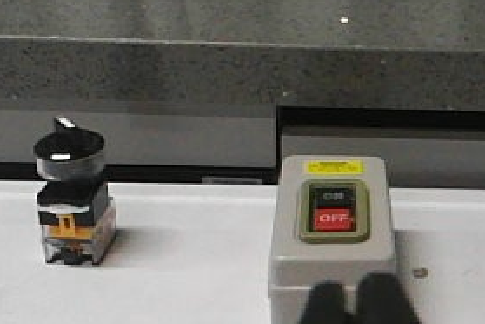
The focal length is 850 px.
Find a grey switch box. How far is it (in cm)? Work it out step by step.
Pixel: (331, 230)
Endpoints: (272, 249), (393, 249)
Span in pixels = 393 − 272 = 121 px
Physical span ≈ 5.5 cm
Depth = focal length × physical span / span in pixels = 850 × 5.5 / 121 = 38.6 cm
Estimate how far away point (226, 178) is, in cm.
54.6
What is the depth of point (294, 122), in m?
0.531
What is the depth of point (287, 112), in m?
0.526
